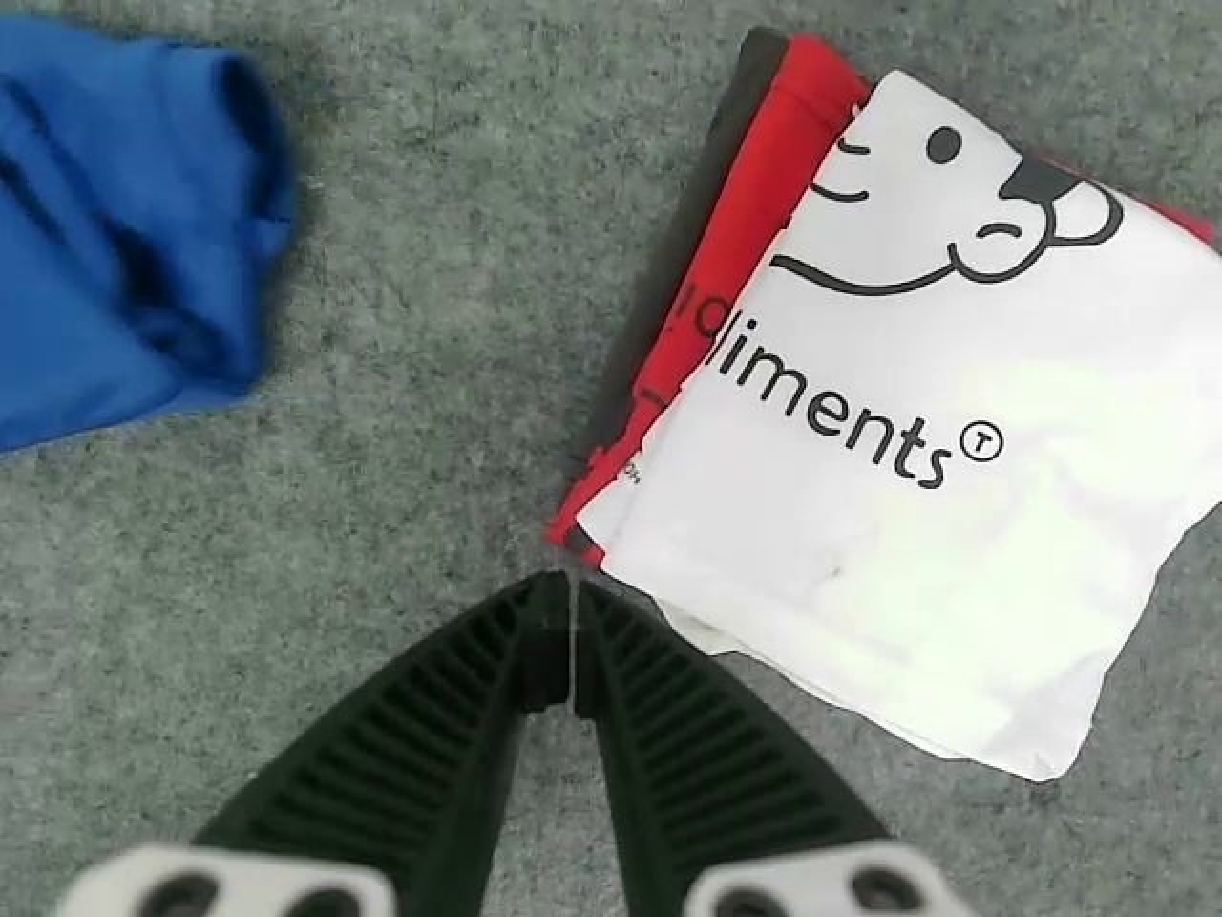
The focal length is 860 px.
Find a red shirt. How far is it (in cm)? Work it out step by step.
Pixel: (764, 213)
Opposite edges: (618, 473), (836, 52)
Apparent size = √((836 − 618)² + (473 − 52)²) = 474 px
Real size ≈ 13.9 cm
Distance = focal length × real size ÷ apparent size = 860 × 13.9 ÷ 474 = 25.2 cm
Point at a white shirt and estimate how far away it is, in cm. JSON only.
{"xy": [917, 461], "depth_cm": 24.6}
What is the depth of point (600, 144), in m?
0.274
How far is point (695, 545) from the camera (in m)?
0.237
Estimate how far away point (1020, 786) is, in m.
0.324
